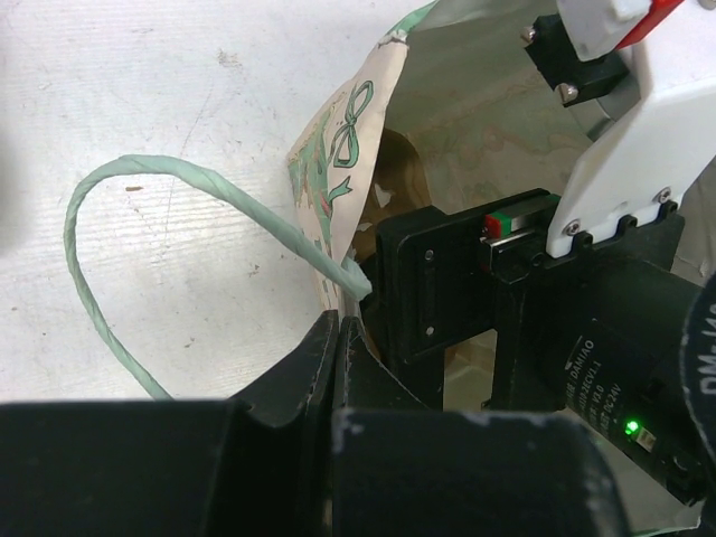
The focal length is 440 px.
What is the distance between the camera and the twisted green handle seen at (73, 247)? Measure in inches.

about 12.9 in

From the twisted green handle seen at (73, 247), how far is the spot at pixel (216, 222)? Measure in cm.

about 10.6 cm

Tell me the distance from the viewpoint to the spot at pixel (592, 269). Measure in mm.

about 143 mm

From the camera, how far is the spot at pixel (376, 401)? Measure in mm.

about 77 mm

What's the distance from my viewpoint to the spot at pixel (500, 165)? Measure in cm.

about 27.6 cm

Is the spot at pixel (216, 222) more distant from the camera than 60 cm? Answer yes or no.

no

